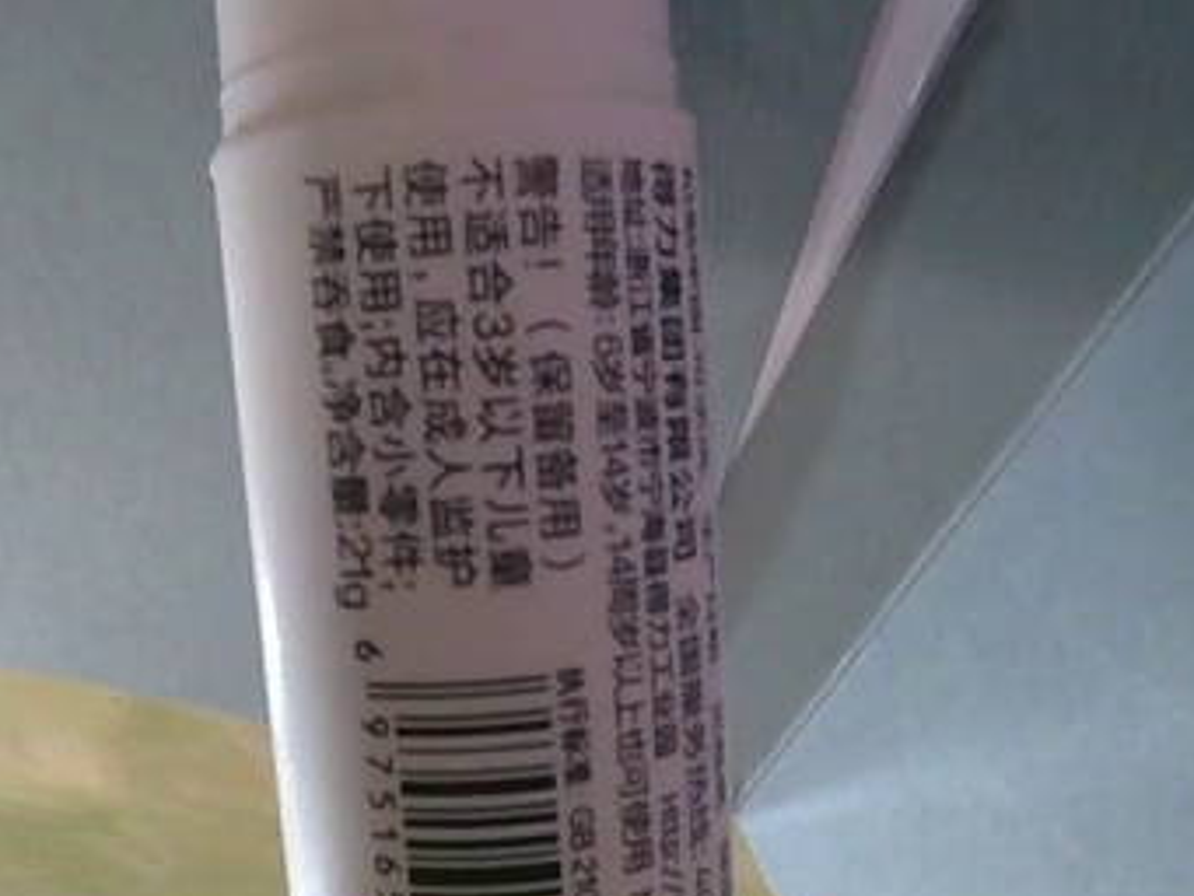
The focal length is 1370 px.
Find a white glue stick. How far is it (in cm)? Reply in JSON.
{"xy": [456, 138], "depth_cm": 6.3}
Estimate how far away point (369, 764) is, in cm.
6.9
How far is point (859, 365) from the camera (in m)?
0.110
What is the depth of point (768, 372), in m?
0.112
